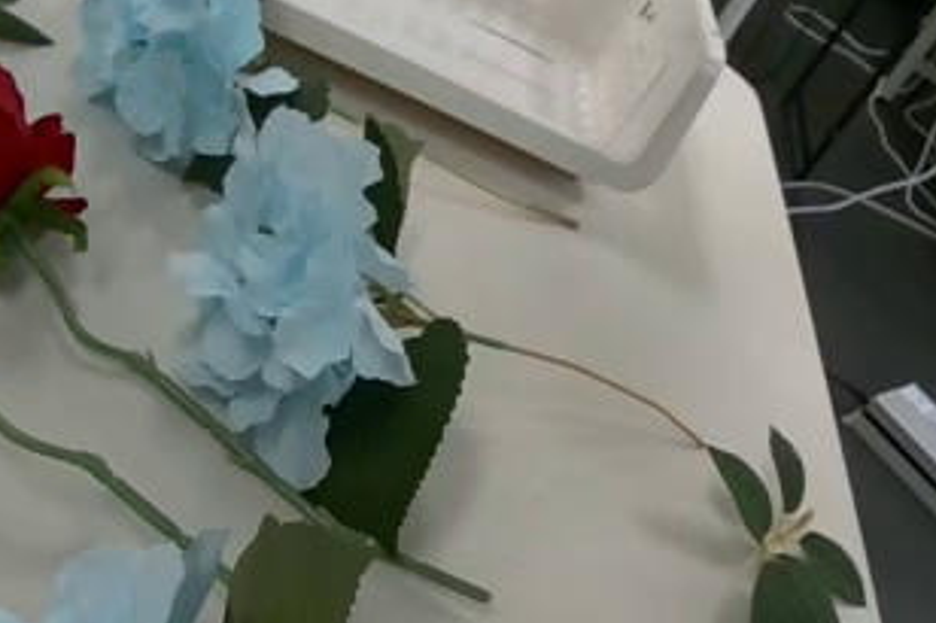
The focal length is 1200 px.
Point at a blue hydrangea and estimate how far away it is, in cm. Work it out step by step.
Position in the image: (281, 284)
Edge pixels: (275, 114), (309, 486)
Span in pixels = sqrt((309 - 275)^2 + (486 - 114)^2) = 374 px
True span: about 14.6 cm
Depth = focal length * true span / span in pixels = 1200 * 14.6 / 374 = 46.8 cm
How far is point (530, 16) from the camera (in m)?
0.906
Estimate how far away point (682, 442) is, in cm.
61.2
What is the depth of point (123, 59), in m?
0.563
